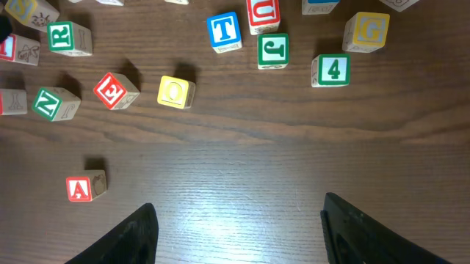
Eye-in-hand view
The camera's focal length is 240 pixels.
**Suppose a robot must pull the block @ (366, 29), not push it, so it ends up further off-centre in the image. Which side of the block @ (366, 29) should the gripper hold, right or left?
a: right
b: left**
a

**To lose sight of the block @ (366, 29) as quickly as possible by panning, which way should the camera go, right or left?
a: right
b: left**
b

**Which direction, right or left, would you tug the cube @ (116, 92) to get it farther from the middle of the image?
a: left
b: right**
a

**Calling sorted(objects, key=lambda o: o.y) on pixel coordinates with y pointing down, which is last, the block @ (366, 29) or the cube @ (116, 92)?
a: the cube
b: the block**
a

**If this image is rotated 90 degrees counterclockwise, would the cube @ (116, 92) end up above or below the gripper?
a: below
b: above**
a

